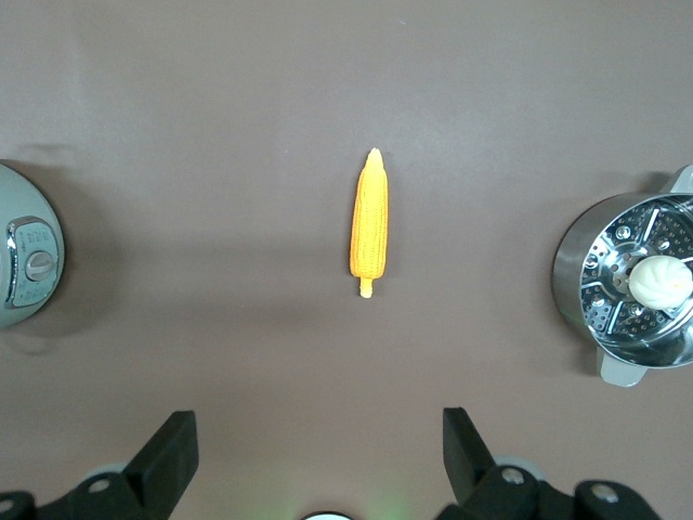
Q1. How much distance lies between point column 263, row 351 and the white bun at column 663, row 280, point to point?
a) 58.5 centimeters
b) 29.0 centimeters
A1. a)

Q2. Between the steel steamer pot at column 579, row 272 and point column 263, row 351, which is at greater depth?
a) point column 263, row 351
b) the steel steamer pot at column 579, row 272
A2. a)

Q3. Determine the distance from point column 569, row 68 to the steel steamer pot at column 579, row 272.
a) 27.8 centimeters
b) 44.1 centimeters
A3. a)

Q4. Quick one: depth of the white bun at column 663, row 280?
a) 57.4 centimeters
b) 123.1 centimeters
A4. a)

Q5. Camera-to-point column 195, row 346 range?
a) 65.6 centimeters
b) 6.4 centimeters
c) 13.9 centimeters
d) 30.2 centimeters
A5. a)

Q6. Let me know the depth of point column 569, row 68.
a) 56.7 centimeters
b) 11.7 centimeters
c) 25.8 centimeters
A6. a)

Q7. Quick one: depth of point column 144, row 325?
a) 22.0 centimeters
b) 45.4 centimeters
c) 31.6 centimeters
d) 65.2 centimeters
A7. d)

